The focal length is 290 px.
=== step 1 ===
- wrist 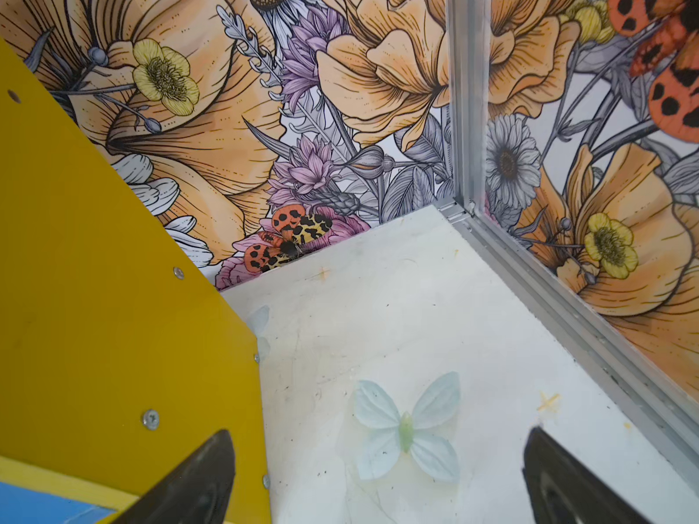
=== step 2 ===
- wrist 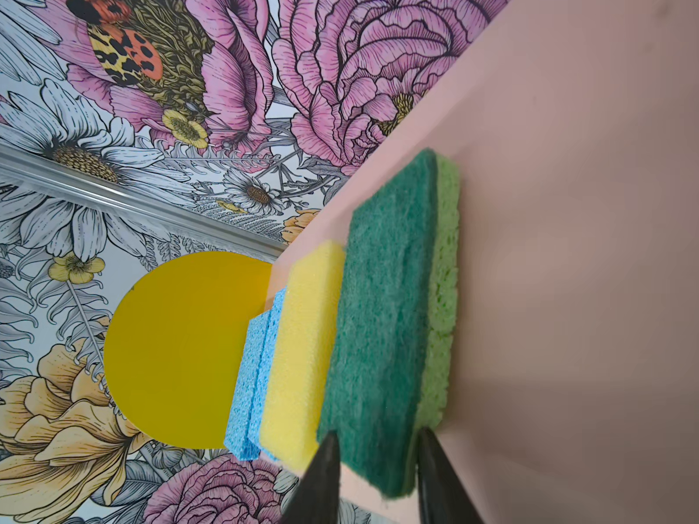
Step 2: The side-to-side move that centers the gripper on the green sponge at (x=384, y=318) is 0.4 cm right.
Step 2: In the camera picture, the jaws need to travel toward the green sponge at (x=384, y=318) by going up.
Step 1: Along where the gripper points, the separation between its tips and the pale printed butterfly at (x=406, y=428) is 11.5 cm.
